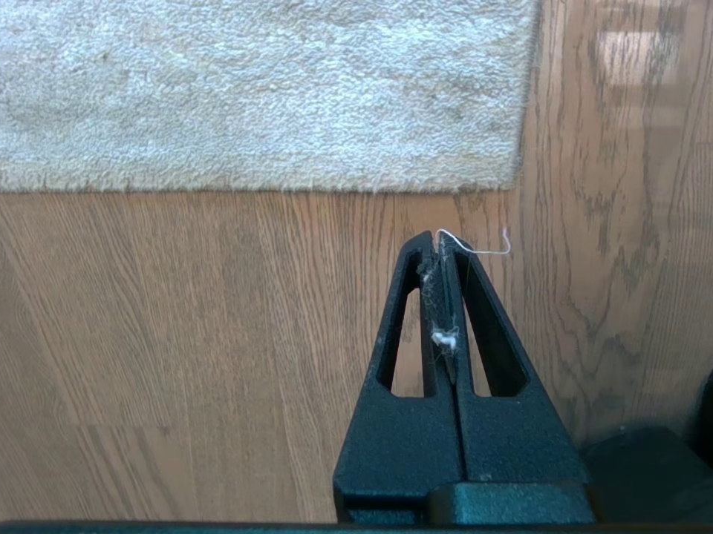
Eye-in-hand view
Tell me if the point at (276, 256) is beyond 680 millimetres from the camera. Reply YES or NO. NO
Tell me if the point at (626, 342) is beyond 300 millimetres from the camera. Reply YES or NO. YES
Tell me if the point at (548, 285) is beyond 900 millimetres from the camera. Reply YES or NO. NO
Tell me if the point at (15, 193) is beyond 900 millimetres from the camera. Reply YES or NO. NO
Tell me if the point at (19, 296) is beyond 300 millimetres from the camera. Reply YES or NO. YES
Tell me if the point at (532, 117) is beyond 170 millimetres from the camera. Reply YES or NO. YES
